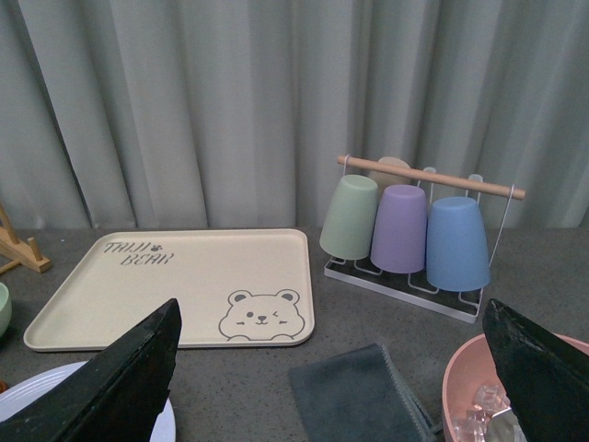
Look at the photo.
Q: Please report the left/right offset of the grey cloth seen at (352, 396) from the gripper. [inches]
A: 2.1 in right
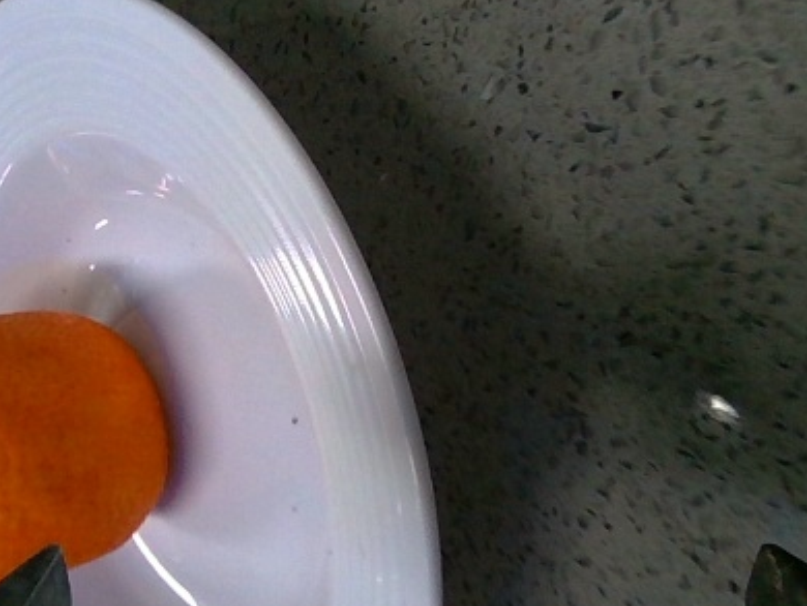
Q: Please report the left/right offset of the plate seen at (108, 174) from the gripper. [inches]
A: 2.4 in left
